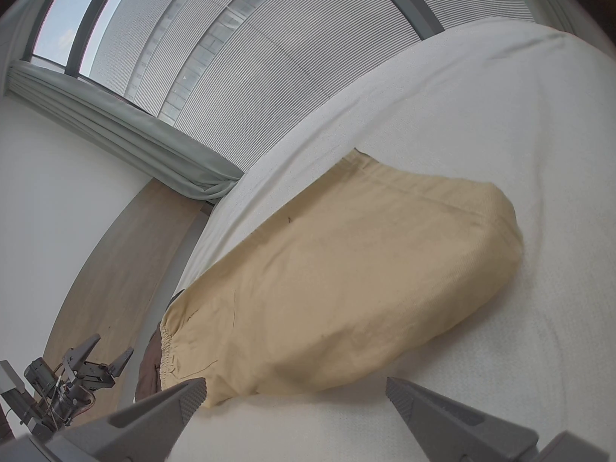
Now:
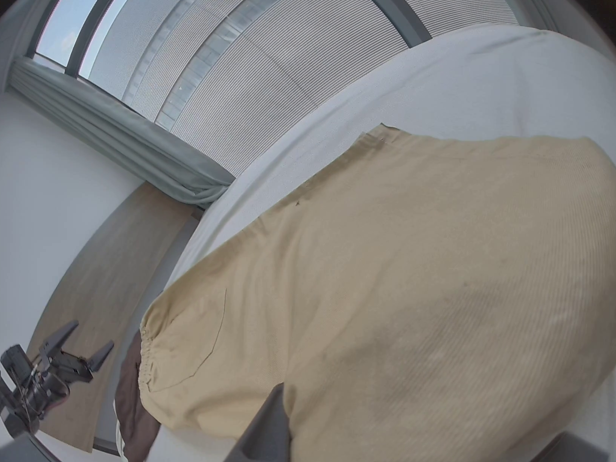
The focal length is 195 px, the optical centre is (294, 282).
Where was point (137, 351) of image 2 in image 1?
[157, 349]
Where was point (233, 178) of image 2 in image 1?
[241, 173]
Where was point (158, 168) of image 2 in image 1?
[165, 165]
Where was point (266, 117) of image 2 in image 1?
[273, 109]
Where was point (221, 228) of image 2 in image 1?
[231, 231]
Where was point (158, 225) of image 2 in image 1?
[168, 222]
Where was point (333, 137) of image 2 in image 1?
[344, 144]
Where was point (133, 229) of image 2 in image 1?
[143, 227]
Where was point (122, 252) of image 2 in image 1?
[134, 251]
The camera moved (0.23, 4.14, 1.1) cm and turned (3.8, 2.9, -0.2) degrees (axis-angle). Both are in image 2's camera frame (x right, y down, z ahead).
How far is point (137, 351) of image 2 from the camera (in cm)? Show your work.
Same point in image 1: (157, 349)
Lens distortion: too large to triangulate
Estimated depth ≈ 39.4 cm
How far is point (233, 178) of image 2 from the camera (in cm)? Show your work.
Same point in image 1: (241, 173)
Lens distortion: too large to triangulate
Estimated depth ≈ 112.8 cm
